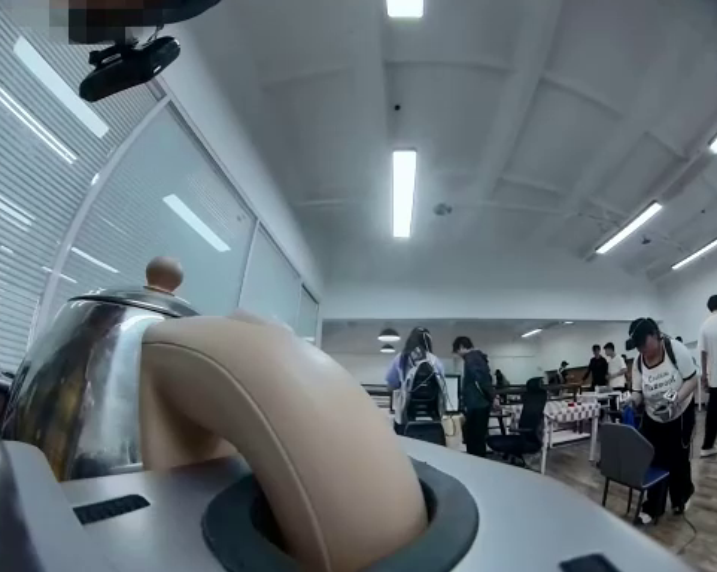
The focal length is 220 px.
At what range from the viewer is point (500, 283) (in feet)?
11.977

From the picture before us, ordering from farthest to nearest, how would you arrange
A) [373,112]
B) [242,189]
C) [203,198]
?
[373,112] → [242,189] → [203,198]

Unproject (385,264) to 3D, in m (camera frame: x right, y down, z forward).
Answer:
(0.469, -0.382, 3.949)

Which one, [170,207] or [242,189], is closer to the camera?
[170,207]

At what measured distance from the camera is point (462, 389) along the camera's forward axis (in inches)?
86.55

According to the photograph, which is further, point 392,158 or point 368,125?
point 368,125

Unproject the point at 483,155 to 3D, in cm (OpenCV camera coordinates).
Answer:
(155.3, -166.5, 249.2)

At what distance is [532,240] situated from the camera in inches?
142.86

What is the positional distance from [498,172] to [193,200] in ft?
11.016

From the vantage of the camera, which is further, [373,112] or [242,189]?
[373,112]

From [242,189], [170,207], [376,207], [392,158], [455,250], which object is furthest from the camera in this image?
[455,250]

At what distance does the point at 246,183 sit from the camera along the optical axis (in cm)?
159.9

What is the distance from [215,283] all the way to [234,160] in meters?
0.924

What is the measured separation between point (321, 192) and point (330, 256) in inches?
50.09

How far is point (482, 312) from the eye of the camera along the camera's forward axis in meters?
3.494

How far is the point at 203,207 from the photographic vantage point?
1.144 meters

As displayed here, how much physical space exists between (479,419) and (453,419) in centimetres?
27.4

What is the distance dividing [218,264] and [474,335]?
18.074ft

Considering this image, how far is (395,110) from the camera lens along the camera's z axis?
2128 mm

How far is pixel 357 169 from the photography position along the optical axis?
275.0cm

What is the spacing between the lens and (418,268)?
3.875 metres

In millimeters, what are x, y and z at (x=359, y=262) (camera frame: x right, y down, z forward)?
(27, -411, 3993)

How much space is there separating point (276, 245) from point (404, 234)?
1464 millimetres
